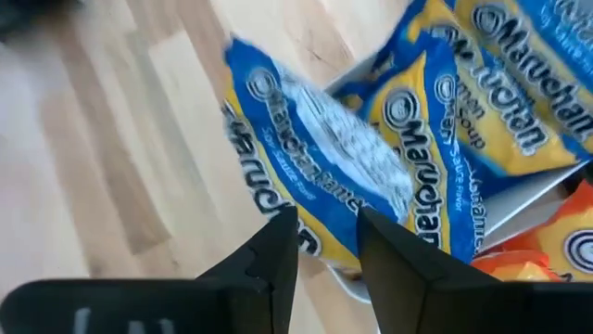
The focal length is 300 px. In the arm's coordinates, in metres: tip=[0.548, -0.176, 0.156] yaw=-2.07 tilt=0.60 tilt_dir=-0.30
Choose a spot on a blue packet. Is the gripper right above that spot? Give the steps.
Blue packet: at (319, 189)
Going straight down, the gripper lands at: (332, 223)
Offset right in the image ≈ -0.006 m
Offset up in the image ≈ 0.015 m
Image right, in the arm's axes = (cos(yaw), sin(yaw)) = (cos(-2.07), sin(-2.07)) = (-0.479, -0.878)
Image up, in the arm's axes = (-sin(yaw), cos(yaw)) = (0.878, -0.479)
Move = offset right × image right + offset up × image up = -0.006 × (-0.479, -0.878) + 0.015 × (0.878, -0.479) = (0.016, -0.002) m
New position = tip + move = (0.548, -0.176) + (0.016, -0.002) = (0.564, -0.178) m
Length of the move = √(0.016² + (-0.002)²) = 0.016 m
Lined up (within 0.02 m)? 0.016 < 0.02, so yes
